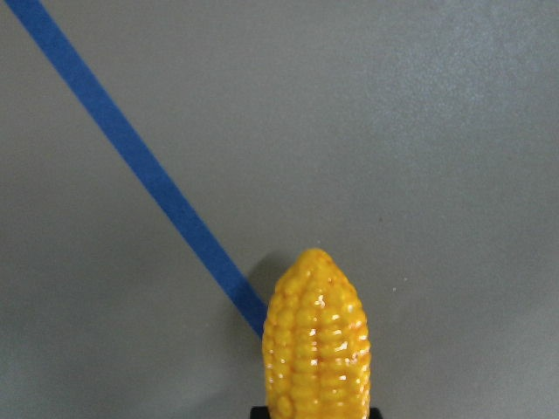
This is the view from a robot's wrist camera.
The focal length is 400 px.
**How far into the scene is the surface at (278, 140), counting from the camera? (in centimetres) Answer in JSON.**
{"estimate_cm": 15.3}

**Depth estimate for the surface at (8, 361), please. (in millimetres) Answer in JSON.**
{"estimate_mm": 157}

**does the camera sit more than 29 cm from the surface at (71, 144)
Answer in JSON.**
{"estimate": false}

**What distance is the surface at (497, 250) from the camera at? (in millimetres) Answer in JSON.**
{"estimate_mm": 164}

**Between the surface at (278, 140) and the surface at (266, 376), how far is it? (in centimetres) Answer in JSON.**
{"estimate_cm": 8.4}

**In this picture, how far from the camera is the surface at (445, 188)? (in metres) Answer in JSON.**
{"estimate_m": 0.160}

